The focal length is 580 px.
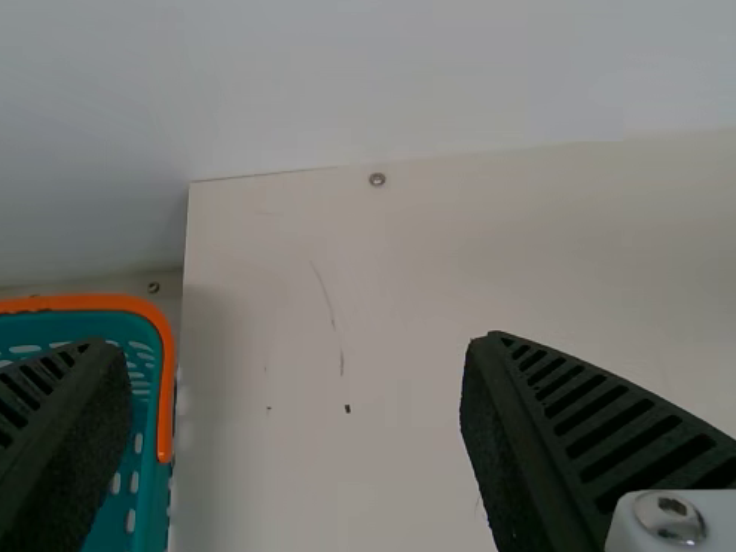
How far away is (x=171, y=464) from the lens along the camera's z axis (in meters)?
0.397

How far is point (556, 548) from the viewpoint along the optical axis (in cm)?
6.9

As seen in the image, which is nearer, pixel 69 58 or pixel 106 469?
pixel 106 469

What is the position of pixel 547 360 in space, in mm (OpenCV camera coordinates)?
(31, 15, 102)

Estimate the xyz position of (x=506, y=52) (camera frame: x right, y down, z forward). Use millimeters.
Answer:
(105, -169, 452)

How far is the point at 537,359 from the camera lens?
0.104 meters

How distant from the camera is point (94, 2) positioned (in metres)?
0.382

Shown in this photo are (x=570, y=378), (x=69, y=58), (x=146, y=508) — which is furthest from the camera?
(x=69, y=58)

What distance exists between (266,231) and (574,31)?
28.8cm

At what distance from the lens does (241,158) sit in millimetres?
518

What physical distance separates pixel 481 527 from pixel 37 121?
0.456m

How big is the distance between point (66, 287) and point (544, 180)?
517mm

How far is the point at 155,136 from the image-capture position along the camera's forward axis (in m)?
0.485

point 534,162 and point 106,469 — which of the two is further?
point 534,162

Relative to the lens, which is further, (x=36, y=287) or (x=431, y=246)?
(x=36, y=287)

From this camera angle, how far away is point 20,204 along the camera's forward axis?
21.07 inches

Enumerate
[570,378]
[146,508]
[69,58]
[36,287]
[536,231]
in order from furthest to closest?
[36,287], [536,231], [69,58], [146,508], [570,378]

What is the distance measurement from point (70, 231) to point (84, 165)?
0.334 ft

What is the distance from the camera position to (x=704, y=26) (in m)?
0.449

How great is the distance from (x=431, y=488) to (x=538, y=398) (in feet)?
1.067

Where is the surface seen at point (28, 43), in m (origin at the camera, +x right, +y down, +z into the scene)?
(-0.240, -0.164, 0.401)

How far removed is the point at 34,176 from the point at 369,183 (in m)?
0.302

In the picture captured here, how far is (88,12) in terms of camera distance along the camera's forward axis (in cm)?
38.8
